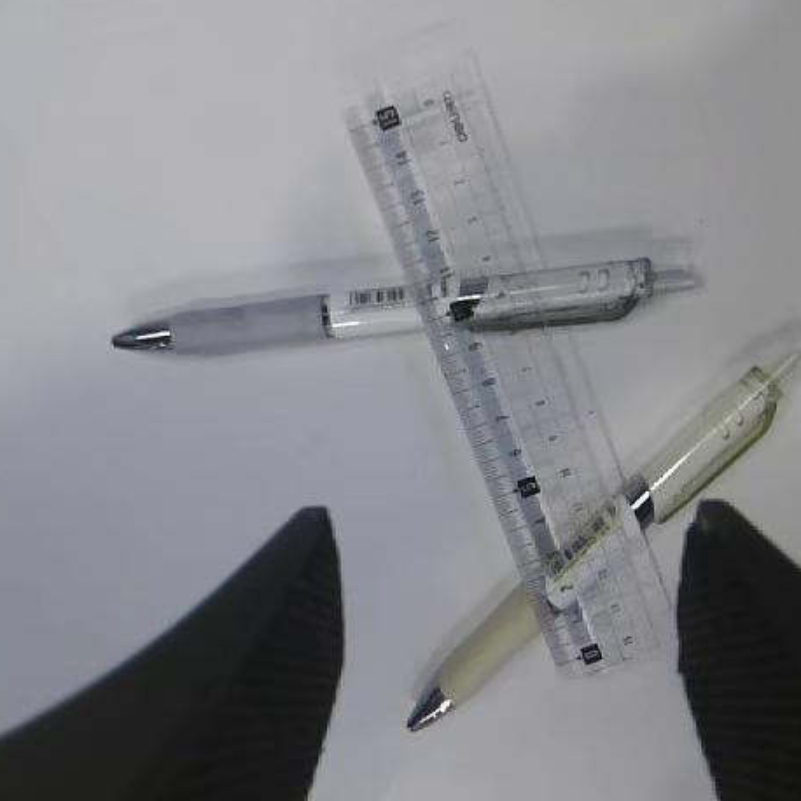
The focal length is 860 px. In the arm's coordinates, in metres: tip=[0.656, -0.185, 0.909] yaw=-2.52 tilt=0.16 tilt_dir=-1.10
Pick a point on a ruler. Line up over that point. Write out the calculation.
Ruler: pixel (429, 144)
Going straight down, the gripper lands at: (488, 336)
Error right in the image ≈ -0.015 m
Error up in the image ≈ 0.049 m
Image right, in the arm's axes = (cos(yaw), sin(yaw)) = (cos(-2.52), sin(-2.52)) = (-0.813, -0.582)
Image up, in the arm's axes = (-sin(yaw), cos(yaw)) = (0.582, -0.813)
Move = error right * image right + error up * image up = -0.015 * (-0.813, -0.582) + 0.049 * (0.582, -0.813) = (0.041, -0.031) m
New position = tip + move = (0.656, -0.185) + (0.041, -0.031) = (0.697, -0.216) m
Distance to move = sqrt(0.041^2 + (-0.031)^2) = 0.051 m
Lined up before moving (within 0.02 m)? 0.051 >= 0.02, so no
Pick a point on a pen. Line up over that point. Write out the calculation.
Pen: pixel (735, 420)
Going straight down, the gripper lands at: (488, 336)
Error right in the image ≈ 0.065 m
Error up in the image ≈ -0.021 m
Image right, in the arm's axes = (cos(yaw), sin(yaw)) = (cos(-2.52), sin(-2.52)) = (-0.813, -0.582)
Image up, in the arm's axes = (-sin(yaw), cos(yaw)) = (0.582, -0.813)
Move = error right * image right + error up * image up = 0.065 * (-0.813, -0.582) + (-0.021) * (0.582, -0.813) = (-0.065, -0.021) m
New position = tip + move = (0.656, -0.185) + (-0.065, -0.021) = (0.591, -0.206) m
Distance to move = sqrt((-0.065)^2 + (-0.021)^2) = 0.068 m
Lined up before moving (within 0.02 m)? 0.068 >= 0.02, so no
